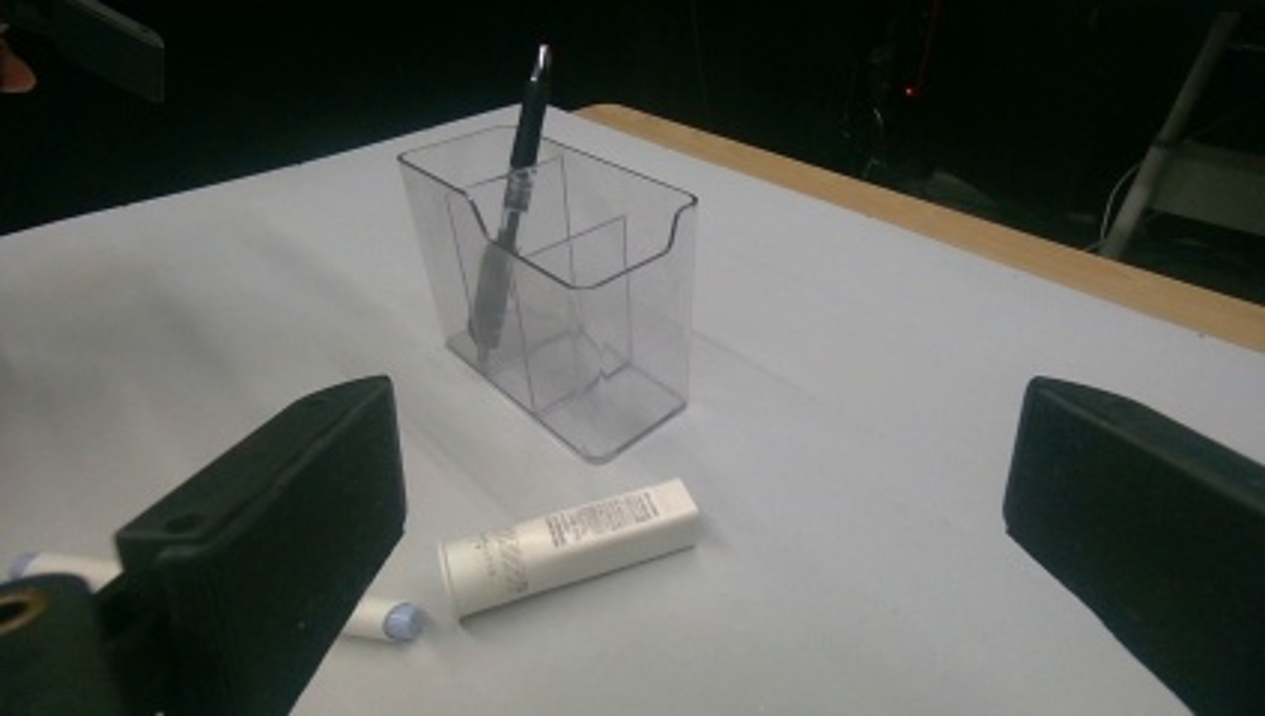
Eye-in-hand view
[request] What would the white tube seen at (568,544) measure tip to tip? Report lengths in cm.
[reply] about 8.6 centimeters
[request] Estimate the white tube seen at (568,544)'s real width, not how big it looks in the image. Report lengths in cm.
[reply] about 2.3 centimeters
[request] camera to the white tube seen at (568,544) distance pls
Report lengths in cm.
[reply] about 21.5 centimeters
